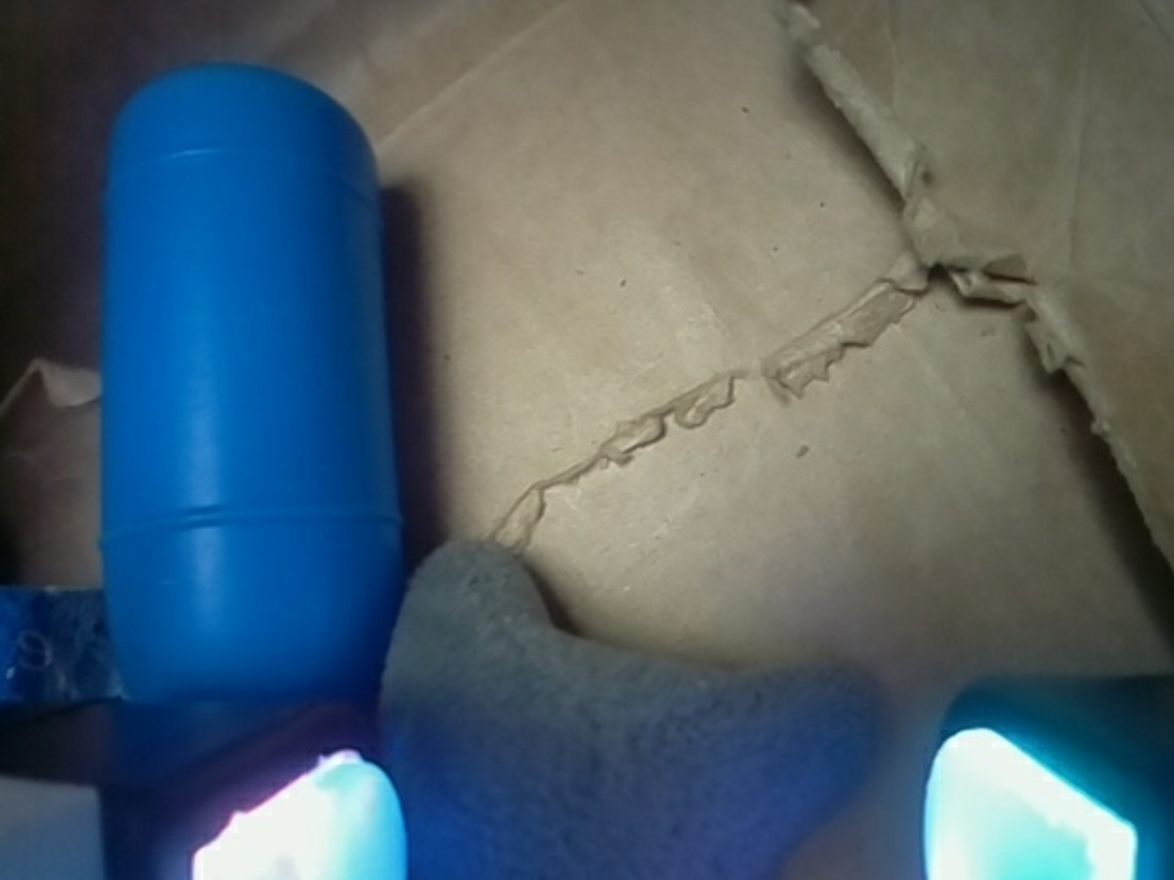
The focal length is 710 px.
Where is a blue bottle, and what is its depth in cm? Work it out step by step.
Location: (253, 570)
Edges: (106, 382), (386, 382)
Size in pixels = 386 - 106 = 280 px
Physical size ≈ 3.1 cm
Depth = focal length × physical size / size in pixels = 710 × 3.1 / 280 = 7.9 cm
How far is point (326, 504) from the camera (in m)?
0.08
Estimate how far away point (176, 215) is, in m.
0.07
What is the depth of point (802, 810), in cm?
8.0
